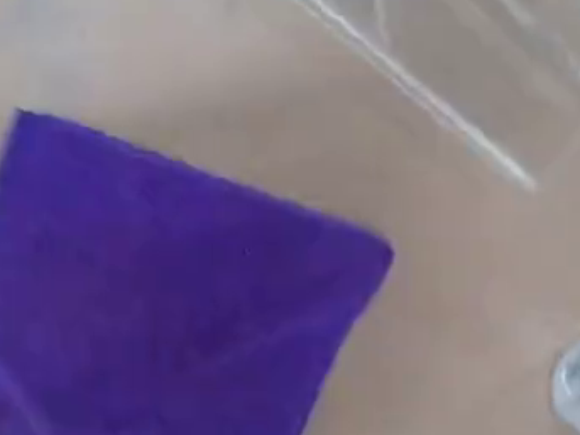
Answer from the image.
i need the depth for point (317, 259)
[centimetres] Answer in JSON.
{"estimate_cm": 49.2}
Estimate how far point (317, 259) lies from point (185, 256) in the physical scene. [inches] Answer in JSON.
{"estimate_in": 3.9}
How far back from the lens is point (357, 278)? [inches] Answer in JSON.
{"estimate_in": 19.8}
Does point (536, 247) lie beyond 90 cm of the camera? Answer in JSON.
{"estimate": false}
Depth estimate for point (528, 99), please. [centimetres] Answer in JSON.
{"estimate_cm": 50.1}
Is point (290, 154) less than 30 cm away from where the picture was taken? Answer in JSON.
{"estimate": false}
